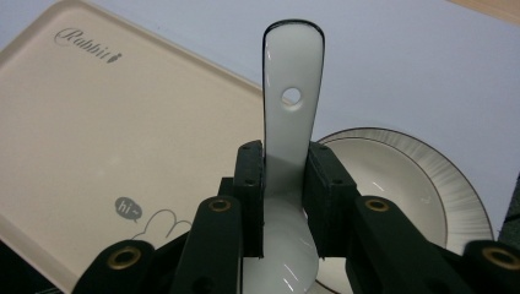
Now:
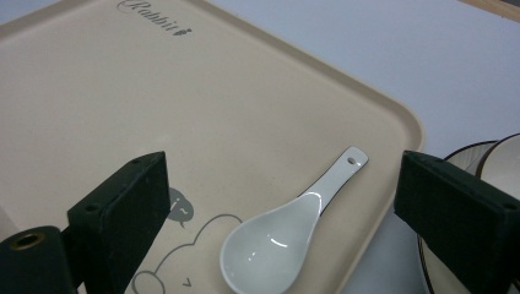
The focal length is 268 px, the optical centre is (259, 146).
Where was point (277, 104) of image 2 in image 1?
[195, 116]
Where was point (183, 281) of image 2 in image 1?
hidden
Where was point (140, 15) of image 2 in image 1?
[76, 46]
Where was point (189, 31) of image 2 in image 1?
[119, 55]
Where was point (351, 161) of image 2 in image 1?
hidden
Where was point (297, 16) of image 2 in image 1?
[211, 19]
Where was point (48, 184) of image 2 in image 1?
[44, 208]
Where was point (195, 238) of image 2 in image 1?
[145, 228]
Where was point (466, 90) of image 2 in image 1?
[350, 73]
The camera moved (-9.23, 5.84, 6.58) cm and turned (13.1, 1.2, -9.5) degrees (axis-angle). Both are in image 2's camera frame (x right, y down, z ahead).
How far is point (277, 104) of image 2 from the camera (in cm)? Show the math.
Same point in image 1: (195, 116)
Lens distortion: small
Corrected for the turn = (195, 116) rotated by (-13.1, -1.2, 9.5) degrees = (190, 167)
Shift in x = 190 - 277 = -87 px
Pixels from centre = 190 - 259 = -69 px
Depth = (focal length * move right - pixels from centre * move ahead) / shift = (268 * (-9.23) - (-69) * 6.58) / (-87) = (-2473.64 - (-454.02)) / (-87) = -2019.62 / (-87) = 23.2 cm
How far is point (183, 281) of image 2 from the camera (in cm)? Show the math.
Same point in image 1: hidden, so can't triangulate
Depth ~ 15.3 cm
